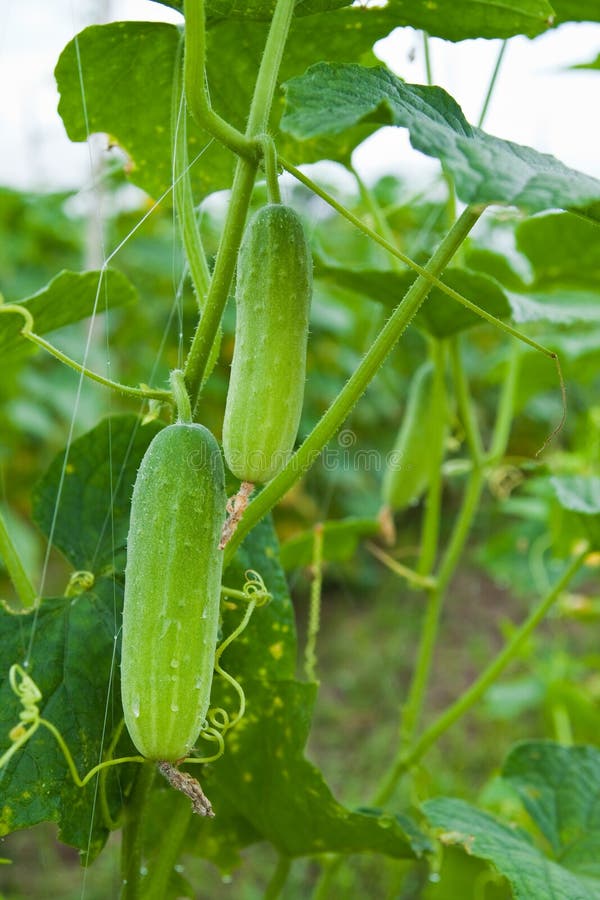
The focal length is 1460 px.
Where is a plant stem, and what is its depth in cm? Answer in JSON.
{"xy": [353, 384], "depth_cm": 57.6}
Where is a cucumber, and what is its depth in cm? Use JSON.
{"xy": [172, 591], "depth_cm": 52.2}
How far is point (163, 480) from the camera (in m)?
0.539
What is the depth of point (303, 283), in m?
0.543
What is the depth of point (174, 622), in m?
0.521
